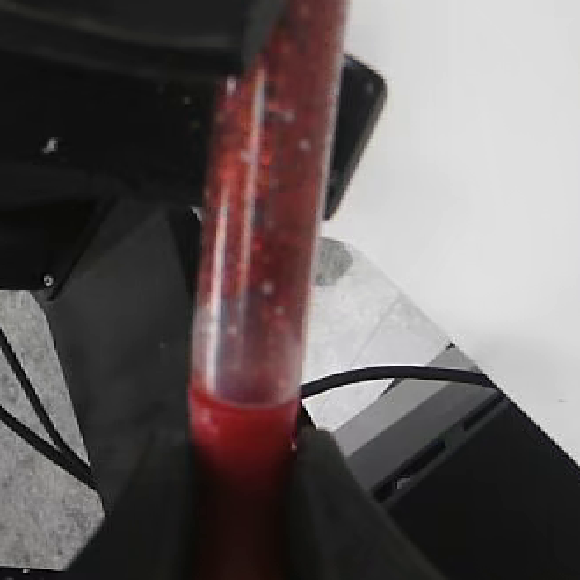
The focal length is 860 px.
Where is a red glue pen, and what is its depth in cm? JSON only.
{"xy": [269, 152], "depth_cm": 9.3}
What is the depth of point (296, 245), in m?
0.097
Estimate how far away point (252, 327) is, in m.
0.099
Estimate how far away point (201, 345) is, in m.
0.103
